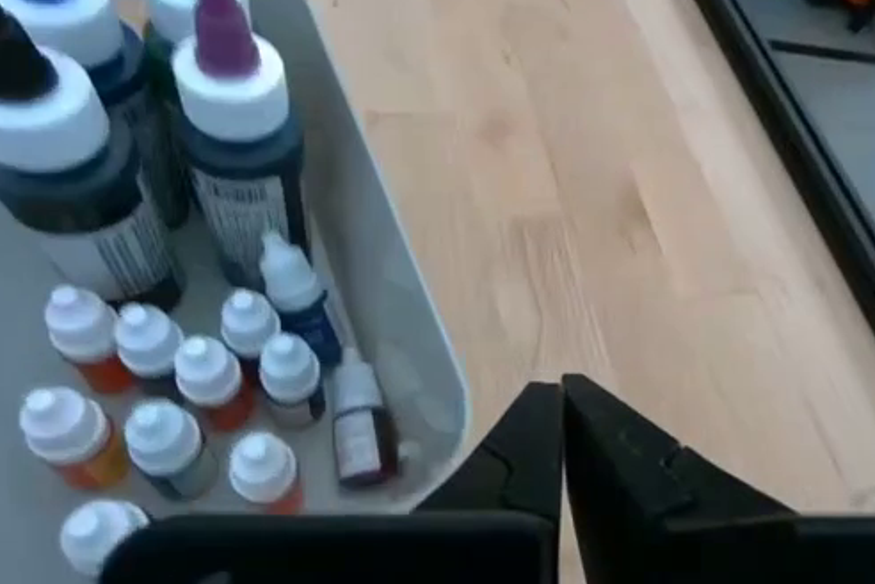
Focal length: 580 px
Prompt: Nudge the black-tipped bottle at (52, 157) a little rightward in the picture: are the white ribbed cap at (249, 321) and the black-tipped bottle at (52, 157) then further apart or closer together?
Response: closer together

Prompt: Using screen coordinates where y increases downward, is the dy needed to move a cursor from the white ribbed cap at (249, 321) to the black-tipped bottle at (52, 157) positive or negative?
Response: negative

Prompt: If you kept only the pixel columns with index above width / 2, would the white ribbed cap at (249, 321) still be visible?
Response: no

